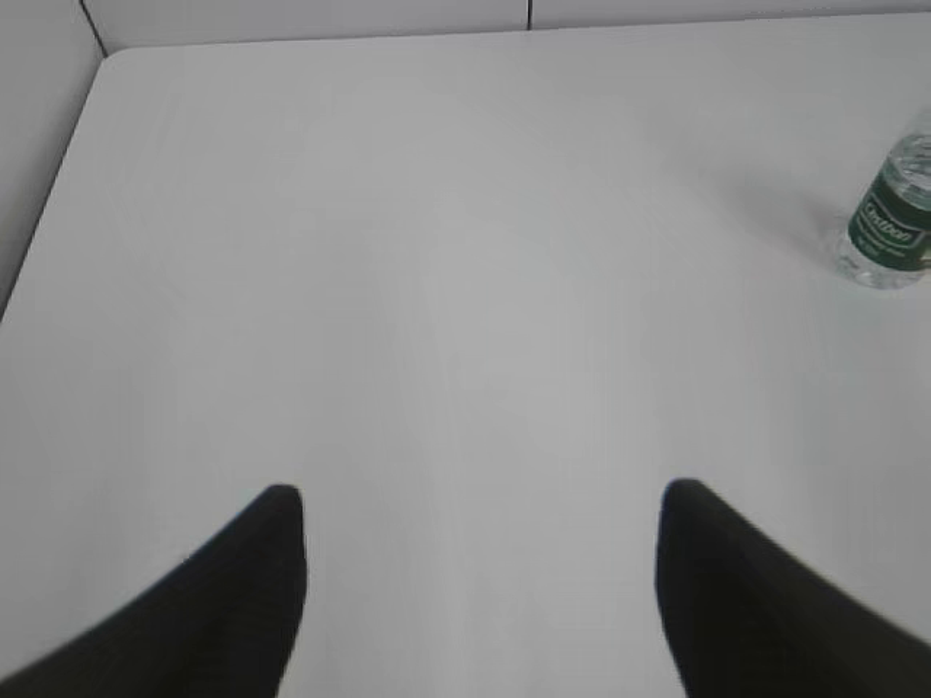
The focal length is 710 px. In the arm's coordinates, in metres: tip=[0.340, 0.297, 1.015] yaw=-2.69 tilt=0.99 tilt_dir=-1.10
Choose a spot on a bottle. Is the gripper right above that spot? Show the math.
Bottle: pixel (883, 246)
Where the gripper would land: below the picture
Error right in the picture ≈ 0.259 m
Error up in the picture ≈ 0.272 m
Picture right, in the arm's axes = (cos(yaw), sin(yaw)) = (cos(-2.69), sin(-2.69)) = (-0.900, -0.436)
Picture up, in the arm's axes = (-sin(yaw), cos(yaw)) = (0.436, -0.900)
Move = error right · picture right + error up · picture up = 0.259 · (-0.900, -0.436) + 0.272 · (0.436, -0.900) = (-0.115, -0.358) m
Goal = tip + move = (0.340, 0.297) + (-0.115, -0.358) = (0.225, -0.061) m
Distance to move = √((-0.115)² + (-0.358)²) = 0.376 m
Lined up (within 0.02 m)? 0.376 ≥ 0.02, so no
